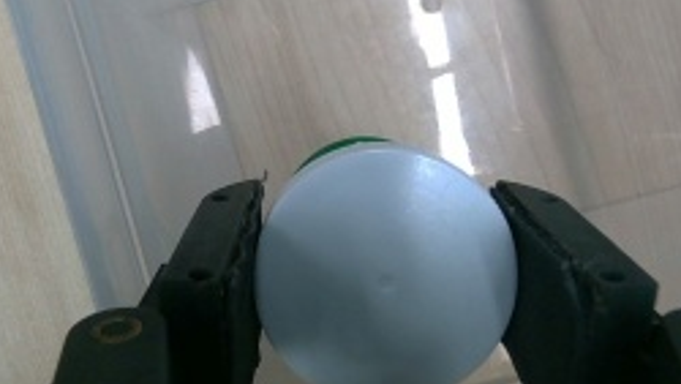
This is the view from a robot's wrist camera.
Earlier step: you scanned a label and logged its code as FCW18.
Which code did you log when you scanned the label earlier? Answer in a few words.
The code was FCW18

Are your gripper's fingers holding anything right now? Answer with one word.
Yes

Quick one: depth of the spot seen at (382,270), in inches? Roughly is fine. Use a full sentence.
From the lens, the spot seen at (382,270) is about 3 inches away.

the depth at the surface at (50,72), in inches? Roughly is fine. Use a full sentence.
Looking through the camera, the surface at (50,72) is about 7 inches away.

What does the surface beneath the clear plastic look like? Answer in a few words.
Light wood-grain surface

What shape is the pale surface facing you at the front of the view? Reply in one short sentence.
It is round, like a flat disc.

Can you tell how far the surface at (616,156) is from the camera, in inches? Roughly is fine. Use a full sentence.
The estimated depth of the surface at (616,156) from the camera is 7 inches.

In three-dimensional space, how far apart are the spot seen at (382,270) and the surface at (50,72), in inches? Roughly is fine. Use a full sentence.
The distance separating the spot seen at (382,270) and the surface at (50,72) is roughly 5 inches.

